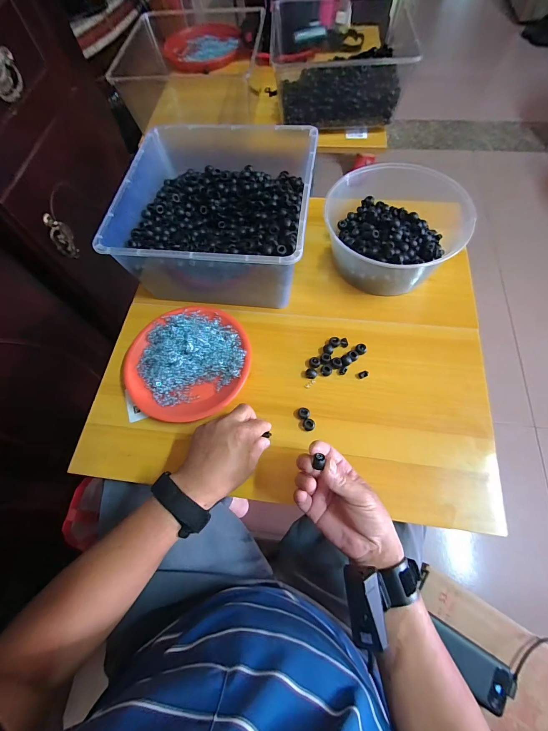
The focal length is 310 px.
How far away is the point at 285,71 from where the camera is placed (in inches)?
30.57

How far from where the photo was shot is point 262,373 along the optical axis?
498mm

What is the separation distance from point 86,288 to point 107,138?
305 millimetres

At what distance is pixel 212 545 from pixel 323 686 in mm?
254

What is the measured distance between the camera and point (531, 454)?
0.872 m

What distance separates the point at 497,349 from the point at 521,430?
0.264 m

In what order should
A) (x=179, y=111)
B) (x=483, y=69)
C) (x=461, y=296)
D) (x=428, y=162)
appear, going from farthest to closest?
(x=483, y=69) > (x=428, y=162) > (x=179, y=111) > (x=461, y=296)

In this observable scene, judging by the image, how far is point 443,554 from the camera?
0.988 m

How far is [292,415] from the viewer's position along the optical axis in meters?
0.473

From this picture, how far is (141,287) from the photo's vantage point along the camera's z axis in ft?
1.885

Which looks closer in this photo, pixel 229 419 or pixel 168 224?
pixel 229 419

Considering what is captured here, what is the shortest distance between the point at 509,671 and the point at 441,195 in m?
0.791

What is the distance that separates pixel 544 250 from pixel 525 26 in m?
1.340

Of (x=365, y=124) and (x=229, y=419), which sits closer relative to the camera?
(x=229, y=419)

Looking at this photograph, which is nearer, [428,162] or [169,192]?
[169,192]

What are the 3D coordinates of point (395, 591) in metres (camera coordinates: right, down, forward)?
(0.129, 0.240, 0.332)

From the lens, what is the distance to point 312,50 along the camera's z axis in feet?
2.736

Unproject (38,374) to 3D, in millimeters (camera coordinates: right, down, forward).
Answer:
(-480, 18, 637)

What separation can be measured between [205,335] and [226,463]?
21.8cm

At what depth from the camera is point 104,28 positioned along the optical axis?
2.893 feet

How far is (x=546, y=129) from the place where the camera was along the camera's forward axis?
1309 mm

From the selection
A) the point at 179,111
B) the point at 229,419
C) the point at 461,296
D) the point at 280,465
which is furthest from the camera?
the point at 179,111

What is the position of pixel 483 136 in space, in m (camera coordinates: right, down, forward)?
(0.900, -0.984, 1.346)
